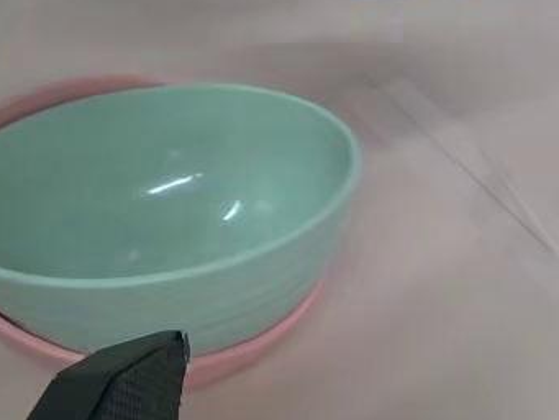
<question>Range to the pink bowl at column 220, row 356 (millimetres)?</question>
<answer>207</answer>
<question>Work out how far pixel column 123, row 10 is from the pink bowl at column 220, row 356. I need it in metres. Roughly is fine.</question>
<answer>0.24</answer>
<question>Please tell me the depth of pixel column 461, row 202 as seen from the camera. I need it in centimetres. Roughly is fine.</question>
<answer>34</answer>
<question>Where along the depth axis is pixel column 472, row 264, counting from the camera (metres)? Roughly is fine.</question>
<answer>0.31</answer>
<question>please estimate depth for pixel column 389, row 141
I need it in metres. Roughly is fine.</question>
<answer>0.36</answer>
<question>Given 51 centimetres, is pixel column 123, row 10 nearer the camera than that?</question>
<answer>Yes.</answer>
